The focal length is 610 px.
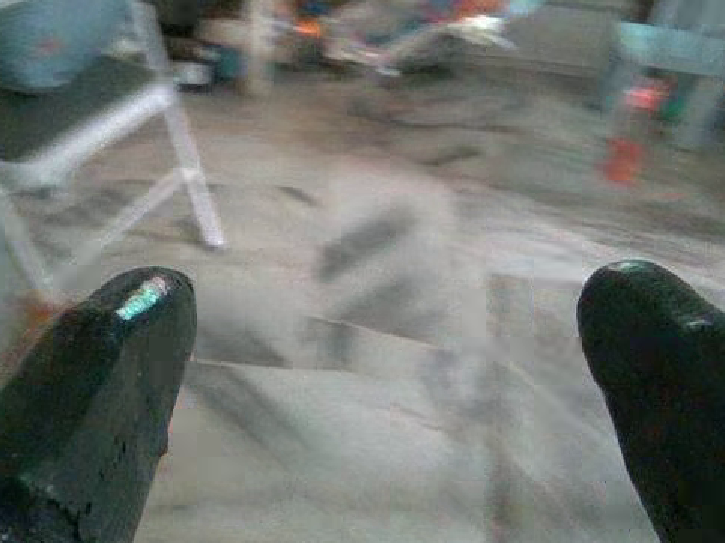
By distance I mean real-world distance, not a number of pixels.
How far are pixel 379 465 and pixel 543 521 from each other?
0.26 m

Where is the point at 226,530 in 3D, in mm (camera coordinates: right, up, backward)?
(-195, -369, -867)

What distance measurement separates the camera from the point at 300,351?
1.12 meters

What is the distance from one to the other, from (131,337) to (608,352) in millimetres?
70

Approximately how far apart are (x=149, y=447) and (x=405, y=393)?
101.6cm

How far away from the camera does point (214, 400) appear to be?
1.02 meters

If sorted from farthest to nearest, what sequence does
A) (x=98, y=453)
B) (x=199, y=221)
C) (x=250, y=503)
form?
(x=199, y=221) → (x=250, y=503) → (x=98, y=453)

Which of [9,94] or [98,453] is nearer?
[98,453]

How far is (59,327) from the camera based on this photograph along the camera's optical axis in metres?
0.07

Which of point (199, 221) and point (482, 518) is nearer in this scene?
point (482, 518)

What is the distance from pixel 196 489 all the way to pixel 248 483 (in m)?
0.08

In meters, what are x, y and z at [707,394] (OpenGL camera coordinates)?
(0.040, -0.014, -0.073)

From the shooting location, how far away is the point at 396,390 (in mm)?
1076

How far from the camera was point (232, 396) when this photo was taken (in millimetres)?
1027

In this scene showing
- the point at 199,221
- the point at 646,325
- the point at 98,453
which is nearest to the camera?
the point at 98,453

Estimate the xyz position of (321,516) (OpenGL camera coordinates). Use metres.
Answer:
(-0.061, -0.359, -0.895)

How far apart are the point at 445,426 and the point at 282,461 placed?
280 millimetres

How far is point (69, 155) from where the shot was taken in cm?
87.5

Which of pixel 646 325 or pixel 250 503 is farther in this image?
pixel 250 503

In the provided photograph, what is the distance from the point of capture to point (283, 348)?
3.683 ft

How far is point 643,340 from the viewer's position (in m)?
0.09

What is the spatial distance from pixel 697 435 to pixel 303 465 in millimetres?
928

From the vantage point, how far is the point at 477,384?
1110 mm
